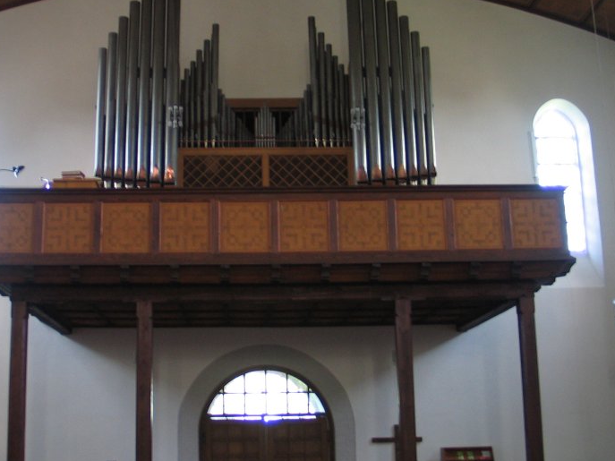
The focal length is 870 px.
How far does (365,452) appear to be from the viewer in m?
15.3

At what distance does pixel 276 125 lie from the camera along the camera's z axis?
1585cm

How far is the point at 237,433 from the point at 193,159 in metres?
5.04

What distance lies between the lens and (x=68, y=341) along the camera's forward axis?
1524 centimetres

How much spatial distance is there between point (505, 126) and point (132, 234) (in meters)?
7.80

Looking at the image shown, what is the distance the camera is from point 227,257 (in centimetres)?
1198

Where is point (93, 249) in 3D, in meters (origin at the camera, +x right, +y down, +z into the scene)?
(-2.98, 0.26, 11.92)

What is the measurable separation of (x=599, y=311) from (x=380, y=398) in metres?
4.23

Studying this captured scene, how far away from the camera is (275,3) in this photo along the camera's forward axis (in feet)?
54.6

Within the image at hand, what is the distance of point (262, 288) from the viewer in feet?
40.9

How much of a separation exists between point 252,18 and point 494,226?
22.4ft

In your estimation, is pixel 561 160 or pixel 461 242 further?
pixel 561 160

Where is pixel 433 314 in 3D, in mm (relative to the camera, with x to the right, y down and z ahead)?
(2152, 1439, 14911)

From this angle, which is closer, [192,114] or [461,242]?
[461,242]

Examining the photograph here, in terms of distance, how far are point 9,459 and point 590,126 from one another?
11.8 meters

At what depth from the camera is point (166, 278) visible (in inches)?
478

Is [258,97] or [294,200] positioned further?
[258,97]

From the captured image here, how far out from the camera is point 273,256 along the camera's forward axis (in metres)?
12.0

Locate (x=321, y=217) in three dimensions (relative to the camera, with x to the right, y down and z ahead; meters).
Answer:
(0.20, -0.19, 12.26)

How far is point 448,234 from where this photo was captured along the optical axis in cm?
1227

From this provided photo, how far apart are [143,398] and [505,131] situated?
856 centimetres
